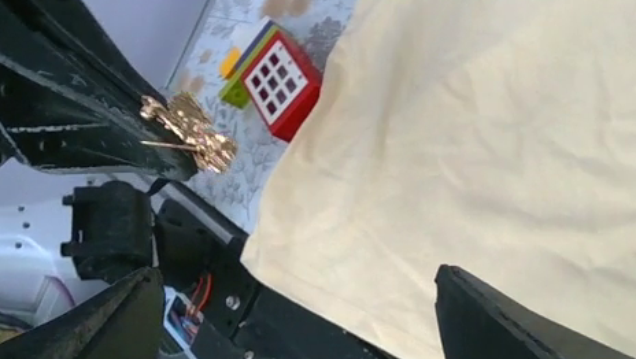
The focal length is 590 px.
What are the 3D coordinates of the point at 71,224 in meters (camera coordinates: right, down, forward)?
(-0.212, 0.038, 0.501)

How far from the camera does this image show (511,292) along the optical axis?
393 mm

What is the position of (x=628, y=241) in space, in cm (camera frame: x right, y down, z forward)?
(18.5, 3.8, 35.6)

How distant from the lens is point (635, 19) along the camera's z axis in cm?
39.3

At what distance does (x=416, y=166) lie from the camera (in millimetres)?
473

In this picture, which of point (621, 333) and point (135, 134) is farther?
point (621, 333)

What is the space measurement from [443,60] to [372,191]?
0.12 m

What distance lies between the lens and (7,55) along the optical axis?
208mm

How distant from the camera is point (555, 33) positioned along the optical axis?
0.43m

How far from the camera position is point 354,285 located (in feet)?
1.57

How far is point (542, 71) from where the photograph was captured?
0.42 metres

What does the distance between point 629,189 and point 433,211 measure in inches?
5.31

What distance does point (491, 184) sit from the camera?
0.43 metres

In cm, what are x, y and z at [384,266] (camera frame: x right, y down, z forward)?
(5.2, 6.9, 46.6)

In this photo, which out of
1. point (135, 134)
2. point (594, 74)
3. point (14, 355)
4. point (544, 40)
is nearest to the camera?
point (14, 355)

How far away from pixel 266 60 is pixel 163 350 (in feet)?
1.05

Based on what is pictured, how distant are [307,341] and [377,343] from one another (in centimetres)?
7.4

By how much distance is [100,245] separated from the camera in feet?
1.62

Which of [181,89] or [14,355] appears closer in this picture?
[14,355]

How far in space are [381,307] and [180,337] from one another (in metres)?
0.25

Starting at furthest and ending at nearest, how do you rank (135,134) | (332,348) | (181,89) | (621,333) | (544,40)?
(181,89), (332,348), (544,40), (621,333), (135,134)

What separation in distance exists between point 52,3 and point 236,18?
19.53 inches

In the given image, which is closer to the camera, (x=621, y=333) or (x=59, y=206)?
(x=621, y=333)
